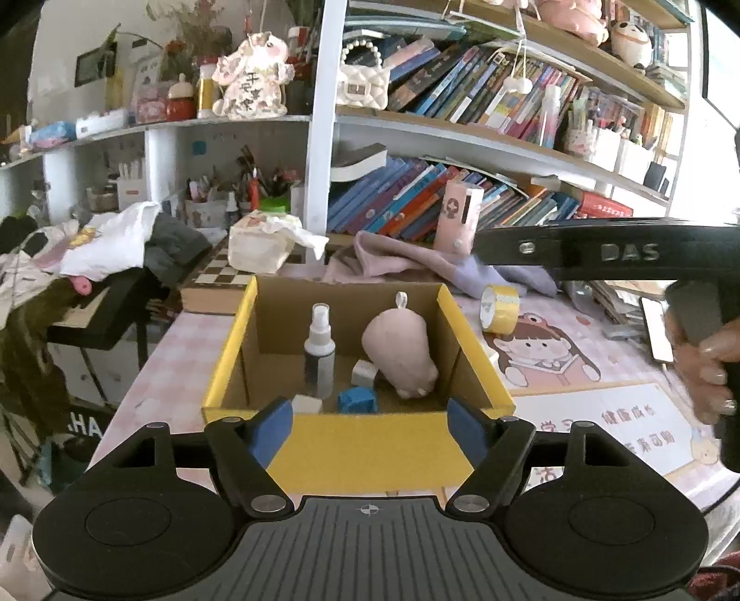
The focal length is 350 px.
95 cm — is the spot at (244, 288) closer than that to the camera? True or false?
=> True.
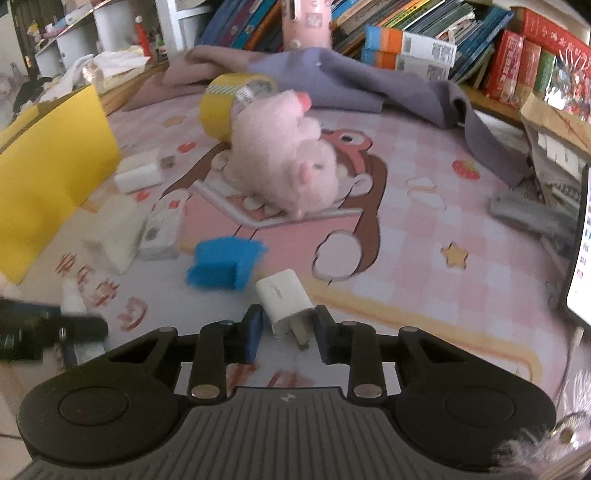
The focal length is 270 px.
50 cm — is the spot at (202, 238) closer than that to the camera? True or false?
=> True.
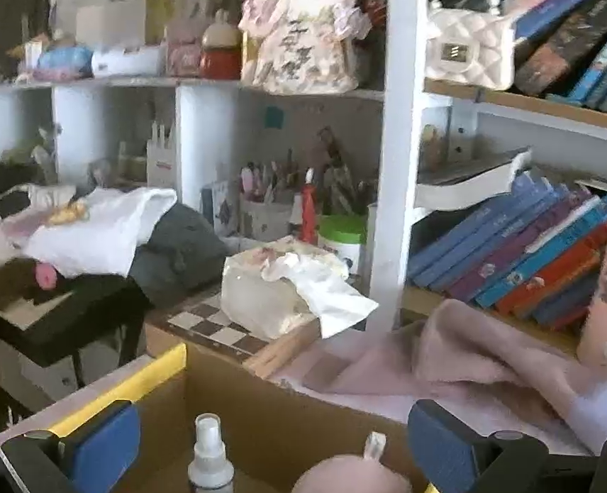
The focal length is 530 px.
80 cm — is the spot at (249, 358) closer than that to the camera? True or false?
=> True.
